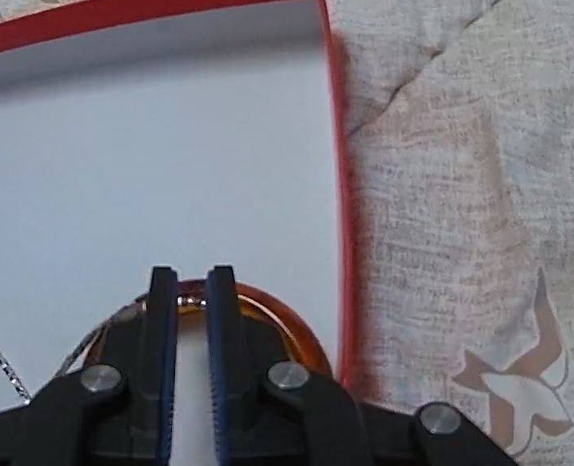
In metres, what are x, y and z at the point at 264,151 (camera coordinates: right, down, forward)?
(-0.008, -0.029, 0.174)

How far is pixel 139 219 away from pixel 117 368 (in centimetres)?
9.5

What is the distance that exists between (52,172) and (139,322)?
0.119 meters

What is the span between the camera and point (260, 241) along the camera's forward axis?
161 mm

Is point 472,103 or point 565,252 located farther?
point 472,103

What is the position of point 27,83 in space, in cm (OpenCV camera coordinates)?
(-12.0, -6.8, 20.1)

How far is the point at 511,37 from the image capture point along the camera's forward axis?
0.169 metres

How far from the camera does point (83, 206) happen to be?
6.90 inches

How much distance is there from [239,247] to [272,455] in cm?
9.4

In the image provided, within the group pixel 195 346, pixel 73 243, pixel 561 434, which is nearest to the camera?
pixel 561 434

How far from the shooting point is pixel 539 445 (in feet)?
0.370

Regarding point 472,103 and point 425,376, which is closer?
point 425,376

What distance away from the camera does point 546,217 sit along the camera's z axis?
0.445 feet

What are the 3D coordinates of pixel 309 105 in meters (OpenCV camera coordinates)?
(0.009, -0.047, 0.179)

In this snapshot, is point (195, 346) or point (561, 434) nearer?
point (561, 434)

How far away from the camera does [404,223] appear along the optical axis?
0.151 m

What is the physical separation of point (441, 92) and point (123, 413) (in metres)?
0.146

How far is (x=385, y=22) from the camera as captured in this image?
18.5 cm

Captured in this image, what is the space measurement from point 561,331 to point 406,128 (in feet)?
0.281

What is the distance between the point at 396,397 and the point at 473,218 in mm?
57

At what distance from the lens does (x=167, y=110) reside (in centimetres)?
18.7

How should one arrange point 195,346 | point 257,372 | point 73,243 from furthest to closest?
point 73,243, point 195,346, point 257,372

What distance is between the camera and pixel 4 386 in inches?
5.92
